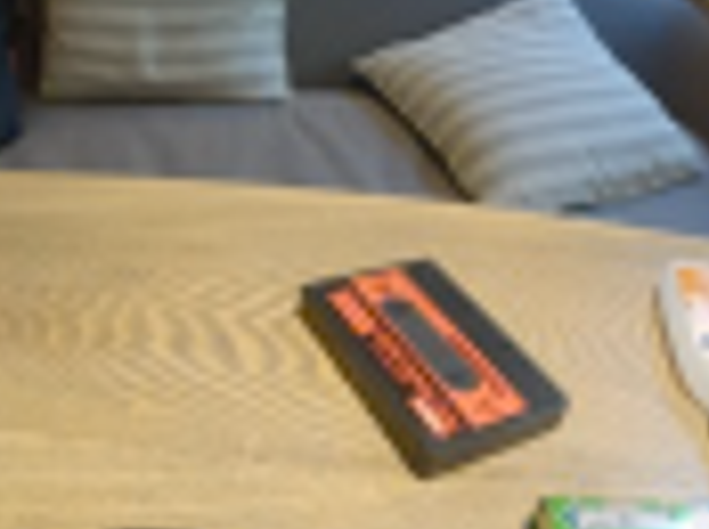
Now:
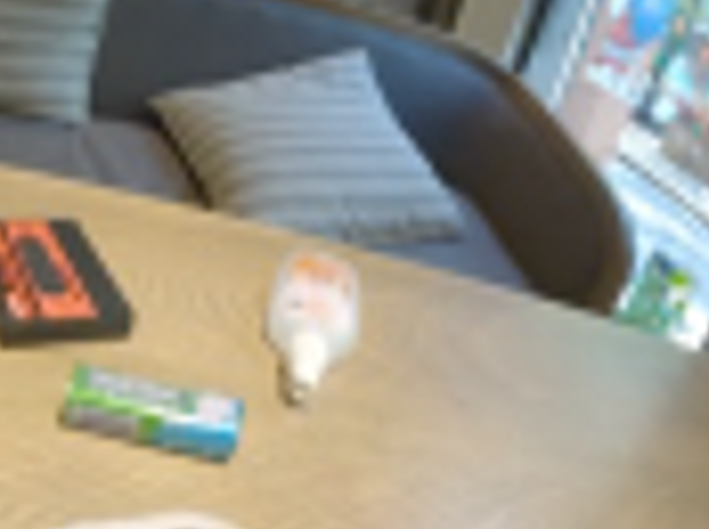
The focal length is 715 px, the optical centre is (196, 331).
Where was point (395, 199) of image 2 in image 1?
[635, 145]
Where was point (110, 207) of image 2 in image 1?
[438, 225]
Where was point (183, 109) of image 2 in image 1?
[396, 70]
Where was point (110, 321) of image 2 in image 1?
[541, 411]
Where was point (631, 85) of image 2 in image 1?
out of view
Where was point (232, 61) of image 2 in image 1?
[431, 9]
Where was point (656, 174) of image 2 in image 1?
out of view
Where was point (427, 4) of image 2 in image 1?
out of view
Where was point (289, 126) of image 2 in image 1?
[515, 75]
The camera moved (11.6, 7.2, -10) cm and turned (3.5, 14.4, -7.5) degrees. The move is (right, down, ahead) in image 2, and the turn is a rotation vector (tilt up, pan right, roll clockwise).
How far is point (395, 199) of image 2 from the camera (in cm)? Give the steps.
Match in image 1: (635, 145)
Lens distortion: too large to triangulate
Depth by eye ≈ 117.9 cm
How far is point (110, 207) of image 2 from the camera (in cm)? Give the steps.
Match in image 1: (438, 225)
Lens distortion: too large to triangulate
Depth by eye ≈ 55.1 cm
